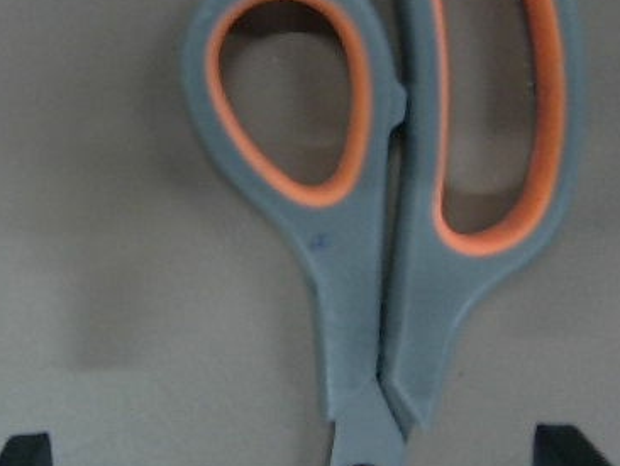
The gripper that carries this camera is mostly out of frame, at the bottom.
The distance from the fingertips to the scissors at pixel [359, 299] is 3.4 cm.
